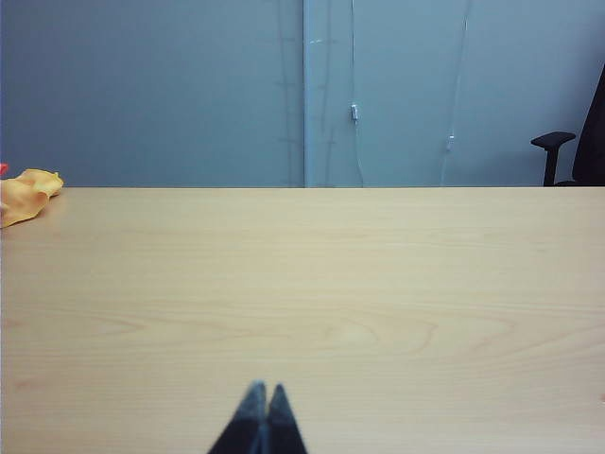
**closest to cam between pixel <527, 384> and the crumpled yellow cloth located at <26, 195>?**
pixel <527, 384>

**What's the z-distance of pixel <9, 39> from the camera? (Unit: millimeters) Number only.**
2053

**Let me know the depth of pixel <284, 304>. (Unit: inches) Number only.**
17

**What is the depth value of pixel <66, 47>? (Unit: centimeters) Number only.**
207

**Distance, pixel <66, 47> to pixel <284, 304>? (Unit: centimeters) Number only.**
221

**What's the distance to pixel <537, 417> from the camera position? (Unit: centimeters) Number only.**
30

